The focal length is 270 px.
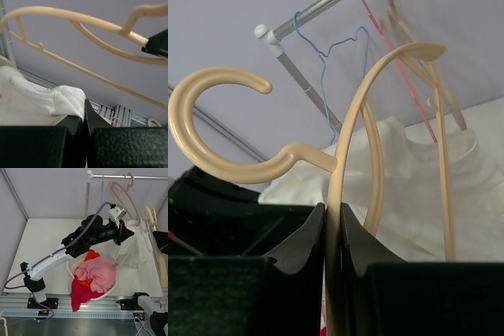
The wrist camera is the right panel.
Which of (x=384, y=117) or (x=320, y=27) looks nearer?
(x=320, y=27)

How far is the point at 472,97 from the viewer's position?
0.803 meters

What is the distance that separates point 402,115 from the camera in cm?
89.9

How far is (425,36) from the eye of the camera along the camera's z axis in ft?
2.221

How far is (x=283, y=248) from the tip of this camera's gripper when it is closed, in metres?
0.069

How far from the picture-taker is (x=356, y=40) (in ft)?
2.329

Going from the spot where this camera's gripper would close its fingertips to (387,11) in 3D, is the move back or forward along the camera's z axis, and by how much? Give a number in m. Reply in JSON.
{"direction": "forward", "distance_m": 0.489}

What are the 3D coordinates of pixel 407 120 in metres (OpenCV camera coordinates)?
(0.239, -0.159, 0.912)

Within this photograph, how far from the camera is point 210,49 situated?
2.614 feet

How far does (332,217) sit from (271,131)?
1.008m

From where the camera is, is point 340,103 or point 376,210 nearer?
point 376,210

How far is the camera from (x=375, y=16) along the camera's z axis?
65.2 centimetres

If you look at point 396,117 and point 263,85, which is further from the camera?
point 396,117

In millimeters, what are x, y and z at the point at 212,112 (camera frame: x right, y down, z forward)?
(-468, -208, 1034)

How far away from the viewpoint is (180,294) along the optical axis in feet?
0.103

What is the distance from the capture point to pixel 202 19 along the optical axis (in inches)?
28.38

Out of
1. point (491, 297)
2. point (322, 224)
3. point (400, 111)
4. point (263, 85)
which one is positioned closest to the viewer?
point (491, 297)

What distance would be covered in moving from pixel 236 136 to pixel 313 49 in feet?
1.786

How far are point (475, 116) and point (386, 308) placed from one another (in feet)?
2.755

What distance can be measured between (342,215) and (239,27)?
2.529ft

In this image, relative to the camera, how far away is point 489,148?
0.685m

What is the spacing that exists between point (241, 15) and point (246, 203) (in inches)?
25.23

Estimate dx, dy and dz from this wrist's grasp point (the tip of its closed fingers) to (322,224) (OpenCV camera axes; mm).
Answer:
(-5, 4, -44)

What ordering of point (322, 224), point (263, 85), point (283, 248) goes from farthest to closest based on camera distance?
point (263, 85) → point (322, 224) → point (283, 248)

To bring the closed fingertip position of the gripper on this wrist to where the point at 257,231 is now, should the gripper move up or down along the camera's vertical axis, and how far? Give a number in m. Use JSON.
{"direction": "down", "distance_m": 0.034}

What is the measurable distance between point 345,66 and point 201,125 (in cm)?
60.2

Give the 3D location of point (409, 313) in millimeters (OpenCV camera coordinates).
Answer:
(8, 16, 30)
